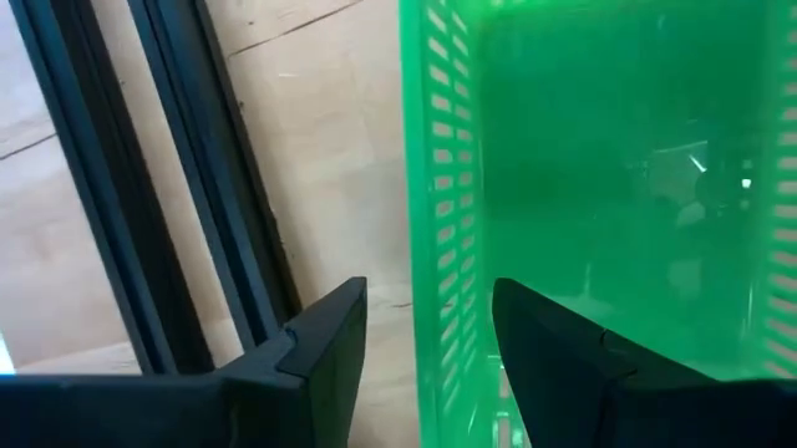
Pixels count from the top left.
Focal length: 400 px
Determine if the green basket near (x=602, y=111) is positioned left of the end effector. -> No
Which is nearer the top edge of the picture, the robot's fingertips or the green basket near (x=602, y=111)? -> The green basket near (x=602, y=111)
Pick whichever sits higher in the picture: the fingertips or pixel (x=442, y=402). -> The fingertips
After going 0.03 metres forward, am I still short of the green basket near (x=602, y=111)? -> Yes
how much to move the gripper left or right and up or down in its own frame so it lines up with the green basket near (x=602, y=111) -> 0.059 metres to the right and 0.046 metres up
